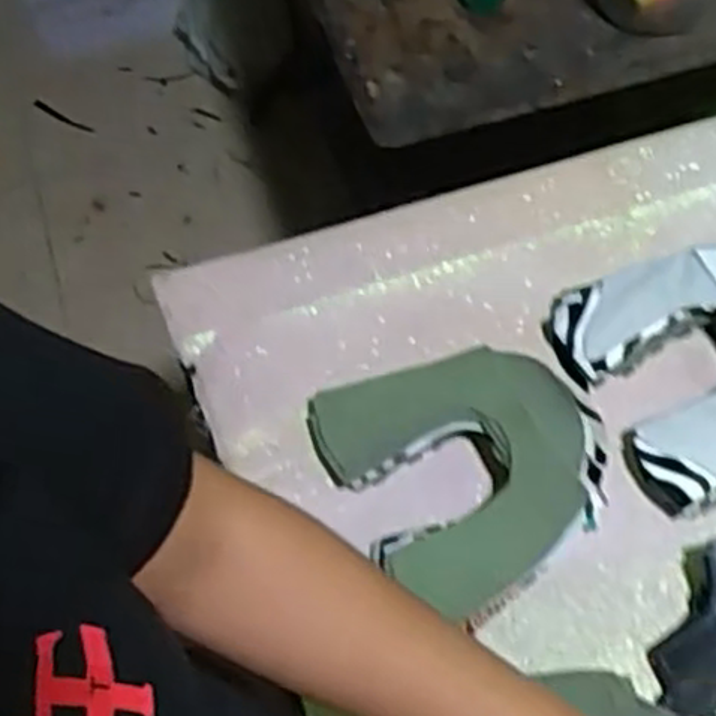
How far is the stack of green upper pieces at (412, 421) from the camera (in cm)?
64.5
